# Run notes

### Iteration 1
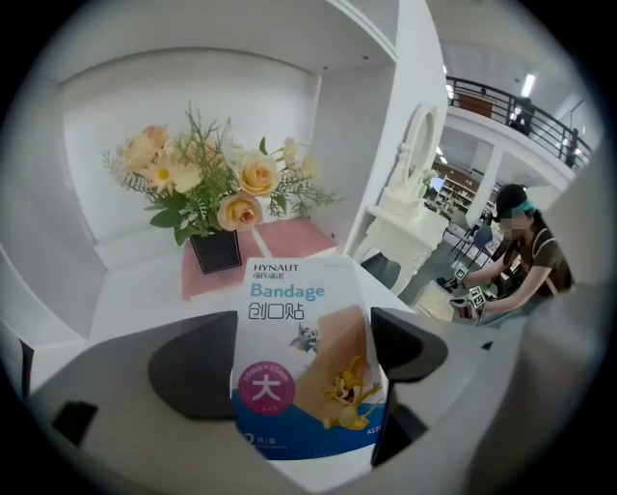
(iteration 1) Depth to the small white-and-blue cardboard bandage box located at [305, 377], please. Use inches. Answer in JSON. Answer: {"value_in": 2.7}

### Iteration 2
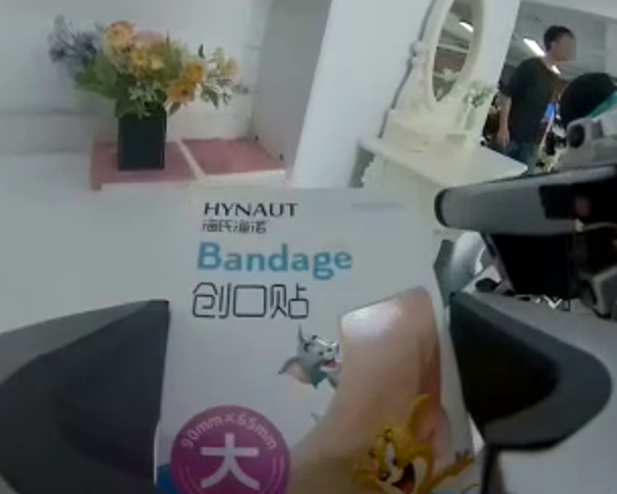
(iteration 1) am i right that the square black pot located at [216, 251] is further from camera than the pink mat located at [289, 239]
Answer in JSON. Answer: {"value": false}
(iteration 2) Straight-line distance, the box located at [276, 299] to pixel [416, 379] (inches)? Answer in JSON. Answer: {"value_in": 2.0}
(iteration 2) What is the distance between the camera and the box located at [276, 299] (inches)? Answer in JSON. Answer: {"value_in": 4.1}
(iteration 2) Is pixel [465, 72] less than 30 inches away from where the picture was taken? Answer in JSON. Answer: {"value": false}
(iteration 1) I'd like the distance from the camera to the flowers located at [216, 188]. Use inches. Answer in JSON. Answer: {"value_in": 4.2}
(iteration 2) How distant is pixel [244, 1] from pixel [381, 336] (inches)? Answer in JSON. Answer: {"value_in": 31.3}
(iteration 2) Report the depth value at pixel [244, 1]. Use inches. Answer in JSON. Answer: {"value_in": 22.5}
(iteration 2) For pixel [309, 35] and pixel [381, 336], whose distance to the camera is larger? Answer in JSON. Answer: {"value": "pixel [309, 35]"}
